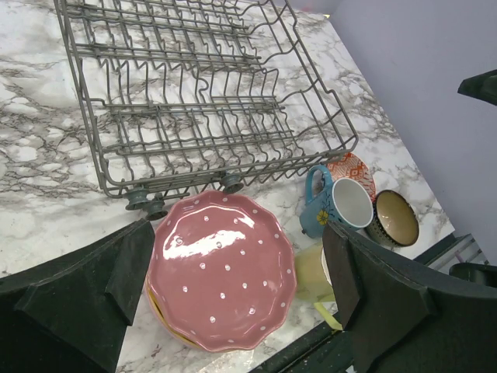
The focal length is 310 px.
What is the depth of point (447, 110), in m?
0.74
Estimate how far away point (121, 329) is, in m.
0.12
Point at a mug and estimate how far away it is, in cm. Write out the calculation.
Location: (342, 202)
Edges: (305, 204), (366, 191)
Size in pixels = √((366 - 305)² + (204 - 191)²) = 62 px
True size ≈ 9.9 cm
Distance = focal length × true size / size in pixels = 310 × 9.9 / 62 = 49.5 cm
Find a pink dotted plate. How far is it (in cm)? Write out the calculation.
Location: (221, 277)
Edges: (208, 350), (238, 195)
Size in pixels = √((238 - 208)² + (350 - 195)²) = 158 px
True size ≈ 19.4 cm
Distance = focal length × true size / size in pixels = 310 × 19.4 / 158 = 38.1 cm
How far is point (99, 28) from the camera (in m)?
0.51
